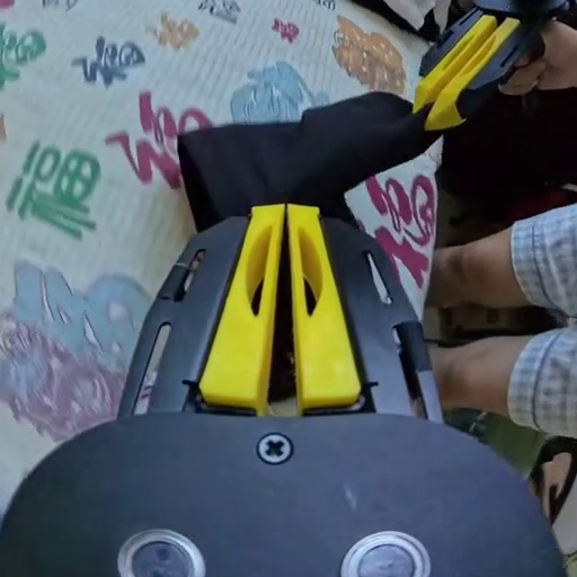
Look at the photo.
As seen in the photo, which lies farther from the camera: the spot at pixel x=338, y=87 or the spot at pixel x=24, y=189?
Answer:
spot at pixel x=338, y=87
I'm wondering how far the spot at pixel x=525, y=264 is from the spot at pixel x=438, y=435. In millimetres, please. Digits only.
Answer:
423
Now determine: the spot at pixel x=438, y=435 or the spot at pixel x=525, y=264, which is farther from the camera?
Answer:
spot at pixel x=525, y=264
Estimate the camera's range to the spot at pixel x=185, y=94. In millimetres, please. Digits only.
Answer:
257
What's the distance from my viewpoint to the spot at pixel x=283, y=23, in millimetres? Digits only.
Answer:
311
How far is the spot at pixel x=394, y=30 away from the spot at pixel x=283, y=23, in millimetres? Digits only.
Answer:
245
